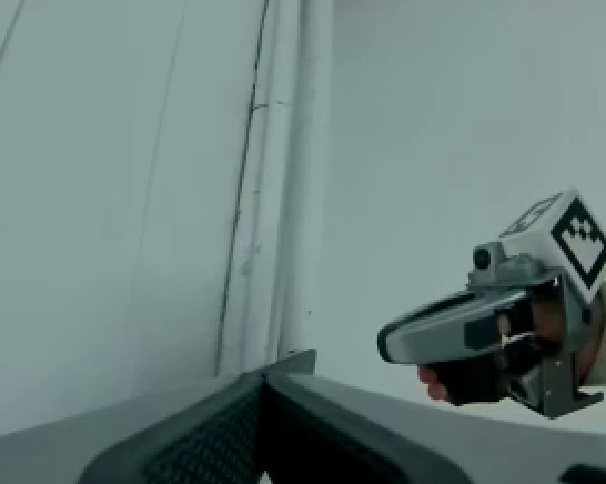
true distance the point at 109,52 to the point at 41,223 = 10.7 in
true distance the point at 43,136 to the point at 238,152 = 16.7 in
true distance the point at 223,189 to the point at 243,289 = 8.3 in
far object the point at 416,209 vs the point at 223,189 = the point at 416,209
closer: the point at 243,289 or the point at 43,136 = the point at 43,136
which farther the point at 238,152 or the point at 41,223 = the point at 238,152
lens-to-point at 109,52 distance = 15.9 in
